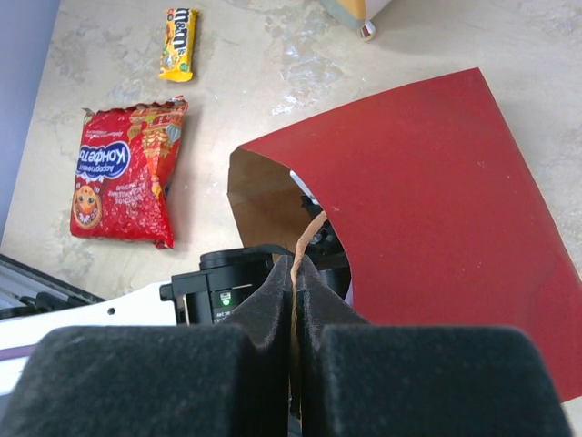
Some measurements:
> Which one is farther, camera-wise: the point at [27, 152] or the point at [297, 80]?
the point at [27, 152]
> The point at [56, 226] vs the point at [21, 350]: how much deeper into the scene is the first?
approximately 17.3 inches
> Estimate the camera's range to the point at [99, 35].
approximately 26.1 inches
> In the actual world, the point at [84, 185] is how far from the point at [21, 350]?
approximately 15.7 inches
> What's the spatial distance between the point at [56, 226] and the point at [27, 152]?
approximately 7.0 inches
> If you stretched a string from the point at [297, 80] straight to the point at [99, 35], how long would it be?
approximately 16.7 inches
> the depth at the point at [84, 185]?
approximately 22.2 inches
